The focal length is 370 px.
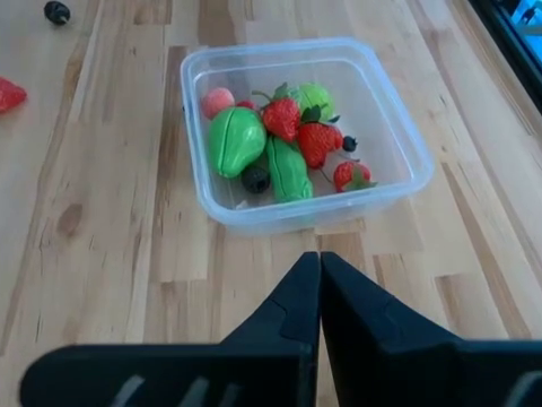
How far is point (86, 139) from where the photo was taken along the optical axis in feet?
1.13

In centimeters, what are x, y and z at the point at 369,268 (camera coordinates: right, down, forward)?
(8.0, 5.3, 29.4)

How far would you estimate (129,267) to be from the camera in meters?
0.28

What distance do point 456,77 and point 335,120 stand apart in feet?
0.60

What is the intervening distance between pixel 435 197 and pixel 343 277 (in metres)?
0.28

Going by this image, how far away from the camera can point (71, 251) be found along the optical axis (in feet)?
0.95

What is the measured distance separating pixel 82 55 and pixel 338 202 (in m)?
0.33

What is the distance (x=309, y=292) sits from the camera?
0.253 feet

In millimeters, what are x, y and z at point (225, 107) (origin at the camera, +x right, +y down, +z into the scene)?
(-39, -83, 321)

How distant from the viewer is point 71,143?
1.126ft

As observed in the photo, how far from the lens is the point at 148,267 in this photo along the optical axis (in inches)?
11.26

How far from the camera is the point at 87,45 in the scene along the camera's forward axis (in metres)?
0.41

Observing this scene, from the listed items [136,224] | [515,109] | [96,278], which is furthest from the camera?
[515,109]

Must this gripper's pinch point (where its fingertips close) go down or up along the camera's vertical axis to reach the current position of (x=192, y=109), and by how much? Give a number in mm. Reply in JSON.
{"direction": "up", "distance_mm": 92}

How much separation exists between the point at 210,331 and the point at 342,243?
125 mm

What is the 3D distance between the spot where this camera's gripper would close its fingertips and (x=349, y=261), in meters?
0.20

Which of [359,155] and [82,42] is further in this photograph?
[82,42]

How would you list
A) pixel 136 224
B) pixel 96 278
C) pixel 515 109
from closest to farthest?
pixel 96 278, pixel 136 224, pixel 515 109

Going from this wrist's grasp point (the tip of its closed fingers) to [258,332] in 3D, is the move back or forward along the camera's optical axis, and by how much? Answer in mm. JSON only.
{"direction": "back", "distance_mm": 47}

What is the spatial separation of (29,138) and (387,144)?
1.055 feet

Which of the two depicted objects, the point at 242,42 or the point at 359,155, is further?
the point at 242,42

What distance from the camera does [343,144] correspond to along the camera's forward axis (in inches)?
13.42

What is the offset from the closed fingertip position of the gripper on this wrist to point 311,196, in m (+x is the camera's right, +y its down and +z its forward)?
(0.018, -0.025, 0.192)

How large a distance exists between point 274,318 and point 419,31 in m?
0.51

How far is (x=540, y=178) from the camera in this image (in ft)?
1.15

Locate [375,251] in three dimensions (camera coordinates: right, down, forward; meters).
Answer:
(0.087, 0.040, 0.302)

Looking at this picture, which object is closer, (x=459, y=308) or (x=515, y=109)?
(x=459, y=308)
